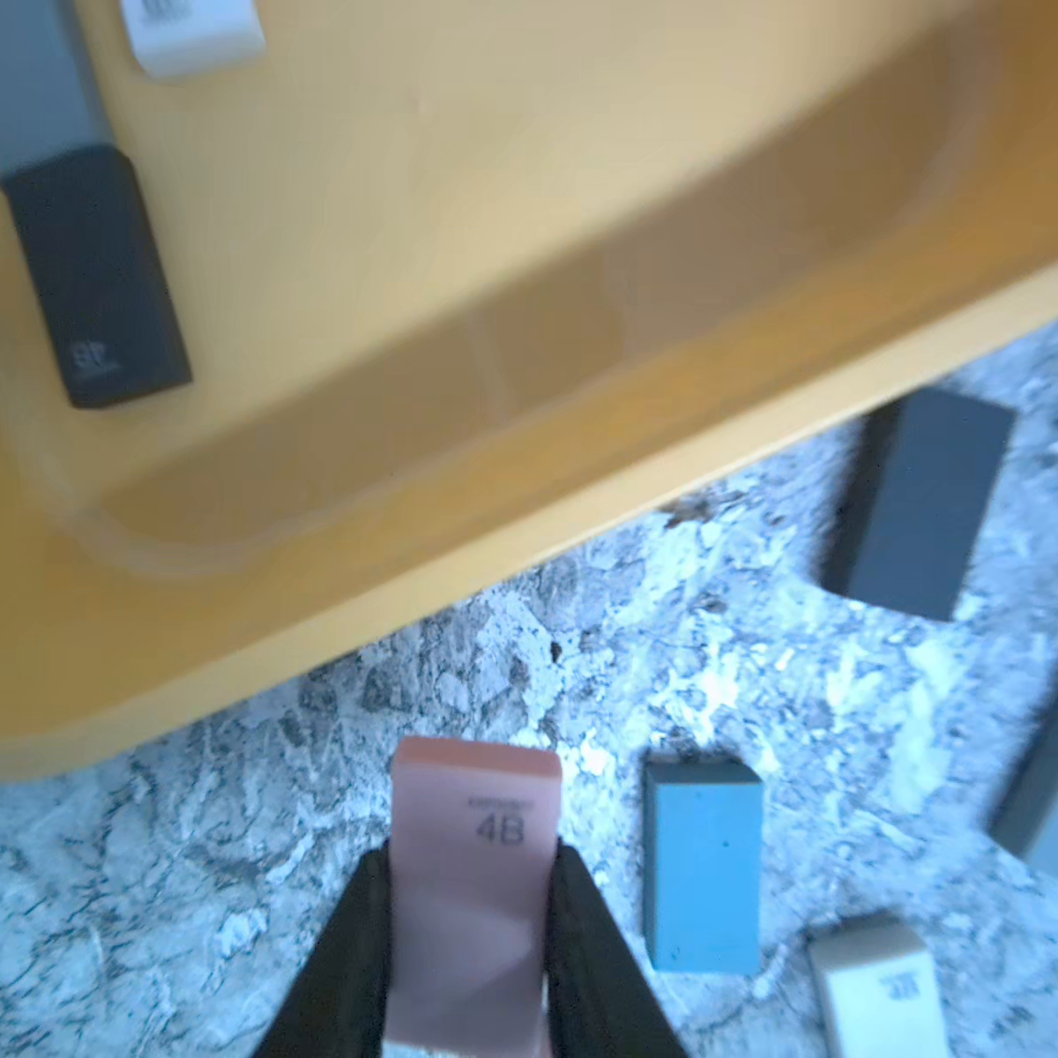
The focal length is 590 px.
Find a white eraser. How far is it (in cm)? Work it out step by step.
Location: (188, 37)
Edges: (128, 39), (264, 39)
Span in pixels = 264 − 128 = 136 px
Actual span ≈ 2.6 cm
Depth = focal length × actual span / span in pixels = 590 × 2.6 / 136 = 11.3 cm
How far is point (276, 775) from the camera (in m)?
0.14
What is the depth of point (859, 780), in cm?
14.0
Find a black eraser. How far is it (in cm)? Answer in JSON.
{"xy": [98, 275], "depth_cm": 12.0}
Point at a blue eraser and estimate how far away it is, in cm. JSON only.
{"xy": [704, 865], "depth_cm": 13.4}
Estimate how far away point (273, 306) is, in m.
0.13
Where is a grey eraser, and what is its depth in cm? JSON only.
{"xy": [24, 81], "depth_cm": 11.6}
